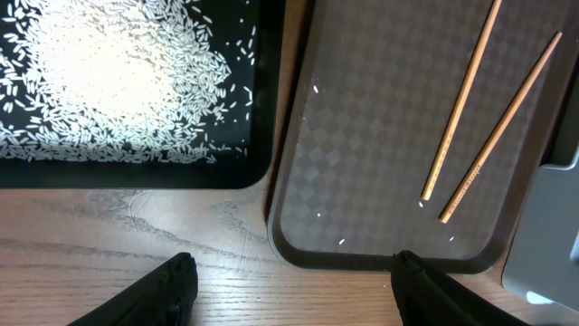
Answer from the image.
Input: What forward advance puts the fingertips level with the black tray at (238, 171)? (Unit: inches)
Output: about 5.3 in
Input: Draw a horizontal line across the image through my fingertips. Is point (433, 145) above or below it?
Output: above
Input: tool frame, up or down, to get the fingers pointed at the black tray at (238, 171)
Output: down
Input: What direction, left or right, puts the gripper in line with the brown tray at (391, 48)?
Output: right
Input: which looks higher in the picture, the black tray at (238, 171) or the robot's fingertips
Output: the black tray at (238, 171)
